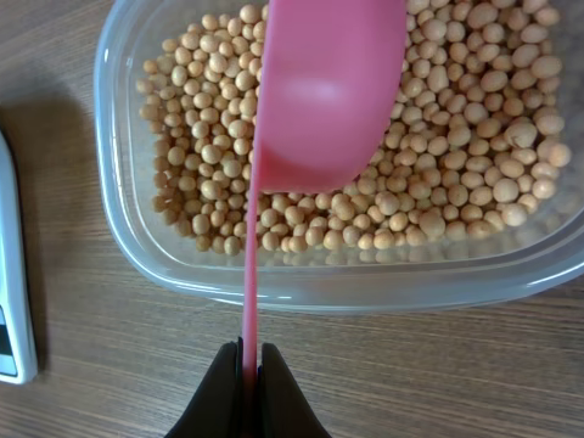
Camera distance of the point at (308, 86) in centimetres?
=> 9.8 centimetres.
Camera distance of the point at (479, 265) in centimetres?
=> 10.1 centimetres.
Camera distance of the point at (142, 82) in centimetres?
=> 14.8 centimetres.
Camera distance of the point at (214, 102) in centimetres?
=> 15.3 centimetres.
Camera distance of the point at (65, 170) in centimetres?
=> 25.4 centimetres.
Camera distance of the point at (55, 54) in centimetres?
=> 25.3 centimetres.
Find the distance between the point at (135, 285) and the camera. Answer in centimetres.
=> 23.4 centimetres.
